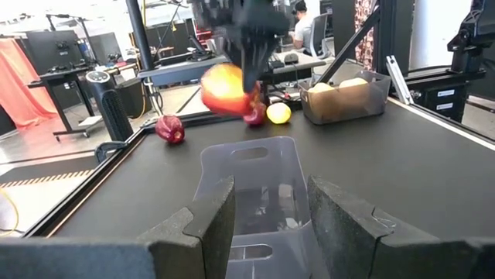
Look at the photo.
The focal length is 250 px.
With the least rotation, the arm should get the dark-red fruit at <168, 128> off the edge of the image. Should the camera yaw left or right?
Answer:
Right.
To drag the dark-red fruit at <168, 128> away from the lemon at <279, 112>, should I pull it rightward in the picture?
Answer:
No.
